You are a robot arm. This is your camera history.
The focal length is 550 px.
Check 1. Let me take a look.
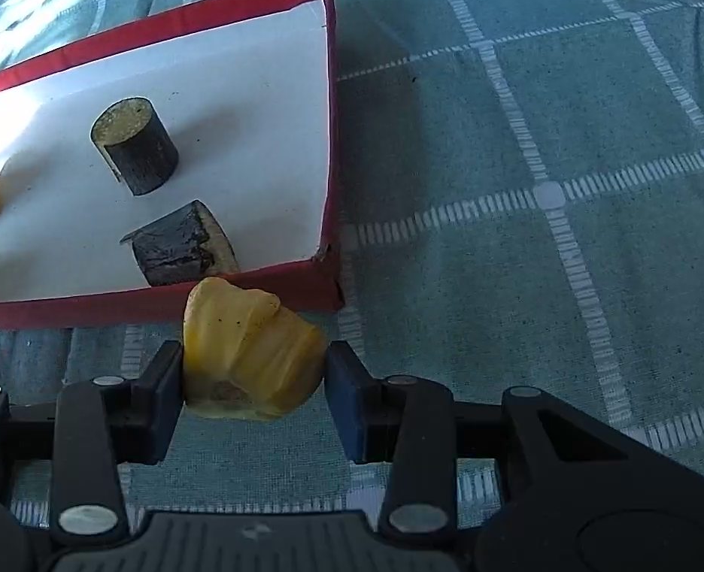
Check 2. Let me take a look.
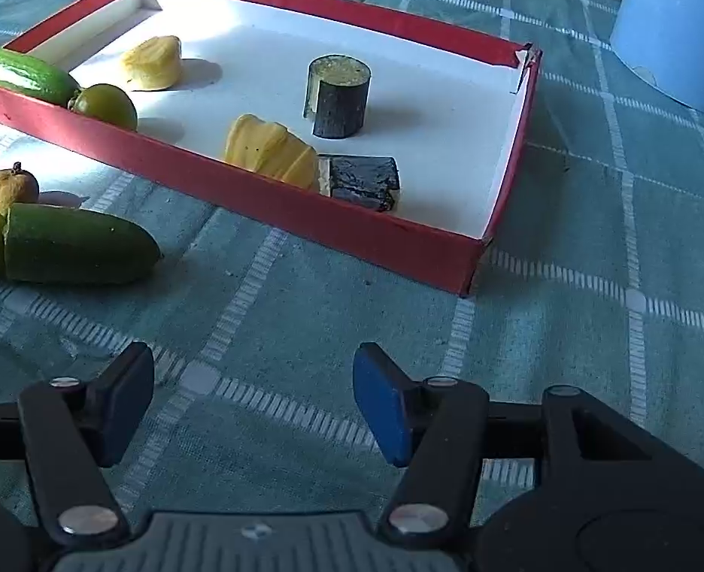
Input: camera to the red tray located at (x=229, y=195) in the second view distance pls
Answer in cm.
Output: 25.1 cm.
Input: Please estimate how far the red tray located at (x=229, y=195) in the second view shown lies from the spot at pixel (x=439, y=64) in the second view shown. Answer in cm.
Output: 19.0 cm.
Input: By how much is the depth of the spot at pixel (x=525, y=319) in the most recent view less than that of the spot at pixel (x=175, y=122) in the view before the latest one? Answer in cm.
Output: 4.2 cm.
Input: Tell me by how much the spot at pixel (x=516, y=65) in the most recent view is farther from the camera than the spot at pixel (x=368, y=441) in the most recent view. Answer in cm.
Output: 14.2 cm.
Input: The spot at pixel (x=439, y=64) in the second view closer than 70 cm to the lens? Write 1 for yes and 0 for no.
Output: 1
